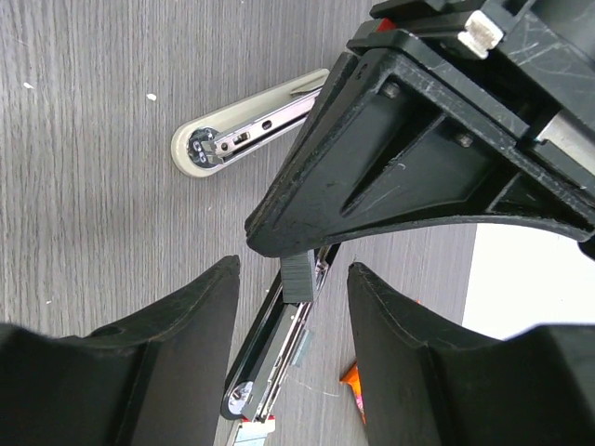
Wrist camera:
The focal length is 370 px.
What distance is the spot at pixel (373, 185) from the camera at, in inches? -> 4.7 inches
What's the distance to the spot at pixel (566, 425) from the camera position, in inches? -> 1.3 inches
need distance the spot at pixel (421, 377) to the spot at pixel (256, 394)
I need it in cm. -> 26.5 centimetres
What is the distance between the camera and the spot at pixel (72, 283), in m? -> 0.210 metres
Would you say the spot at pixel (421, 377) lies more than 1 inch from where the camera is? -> Yes
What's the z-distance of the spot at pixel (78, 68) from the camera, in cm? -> 19.6 centimetres
